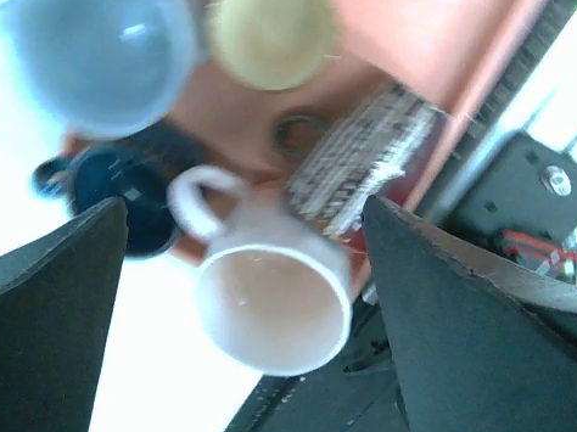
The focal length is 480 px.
| end effector to the white mug at (273, 285) axial | 4.0cm |
| the white mug at (273, 285) L/R | right |
